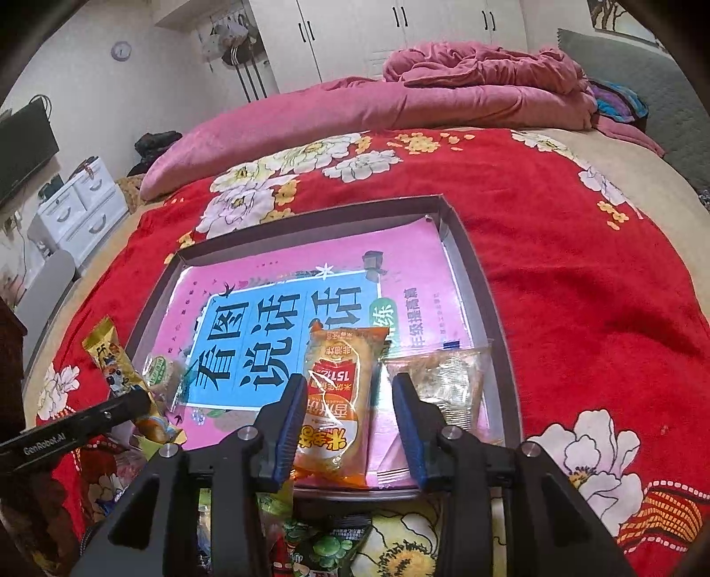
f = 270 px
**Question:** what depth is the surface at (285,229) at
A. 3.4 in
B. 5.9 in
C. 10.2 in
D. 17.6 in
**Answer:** C

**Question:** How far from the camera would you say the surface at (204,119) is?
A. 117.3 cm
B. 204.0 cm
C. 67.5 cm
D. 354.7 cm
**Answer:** B

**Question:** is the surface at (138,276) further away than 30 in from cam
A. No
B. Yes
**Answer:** A

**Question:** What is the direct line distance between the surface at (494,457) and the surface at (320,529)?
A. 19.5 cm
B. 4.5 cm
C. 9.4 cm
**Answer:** C

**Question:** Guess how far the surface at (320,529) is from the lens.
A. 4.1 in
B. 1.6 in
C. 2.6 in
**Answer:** A

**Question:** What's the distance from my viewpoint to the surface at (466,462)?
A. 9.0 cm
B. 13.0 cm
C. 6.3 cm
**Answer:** C

